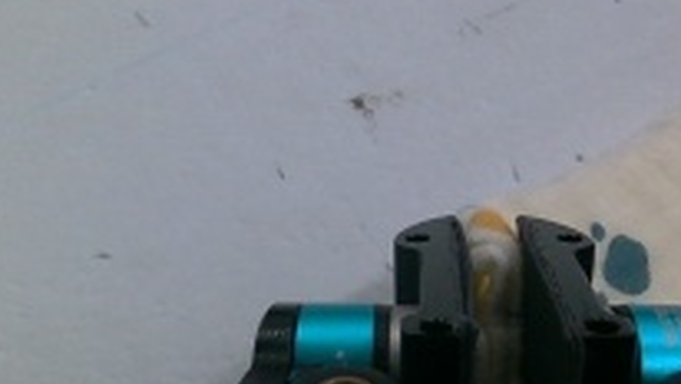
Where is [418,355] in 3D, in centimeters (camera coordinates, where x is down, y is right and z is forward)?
(1.7, 0.8, 7.5)

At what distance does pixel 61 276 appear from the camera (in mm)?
138

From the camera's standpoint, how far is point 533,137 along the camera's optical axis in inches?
6.54

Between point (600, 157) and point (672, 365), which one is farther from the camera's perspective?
point (600, 157)

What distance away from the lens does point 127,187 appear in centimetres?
15.1

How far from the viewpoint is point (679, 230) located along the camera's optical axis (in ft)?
0.502

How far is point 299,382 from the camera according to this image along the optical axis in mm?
71

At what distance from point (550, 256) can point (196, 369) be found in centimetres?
6.9

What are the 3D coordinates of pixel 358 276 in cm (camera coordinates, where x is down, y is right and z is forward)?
(1.7, 0.4, 14.1)

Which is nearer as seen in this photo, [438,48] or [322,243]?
[322,243]

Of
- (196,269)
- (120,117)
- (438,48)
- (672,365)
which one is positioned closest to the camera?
(672,365)

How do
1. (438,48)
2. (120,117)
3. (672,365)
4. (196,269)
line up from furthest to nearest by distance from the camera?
(438,48), (120,117), (196,269), (672,365)

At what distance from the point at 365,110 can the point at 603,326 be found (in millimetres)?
100

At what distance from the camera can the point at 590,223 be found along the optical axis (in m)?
0.149

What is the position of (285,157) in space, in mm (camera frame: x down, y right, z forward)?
(-7, -11, 158)

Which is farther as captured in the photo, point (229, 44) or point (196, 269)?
point (229, 44)

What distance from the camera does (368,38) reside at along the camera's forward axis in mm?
182

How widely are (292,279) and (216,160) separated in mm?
33

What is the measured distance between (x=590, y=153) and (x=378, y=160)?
0.050m

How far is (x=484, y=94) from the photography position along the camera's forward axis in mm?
173

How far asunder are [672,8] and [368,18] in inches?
3.47

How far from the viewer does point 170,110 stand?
0.164 metres

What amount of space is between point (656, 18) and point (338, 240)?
0.384 ft
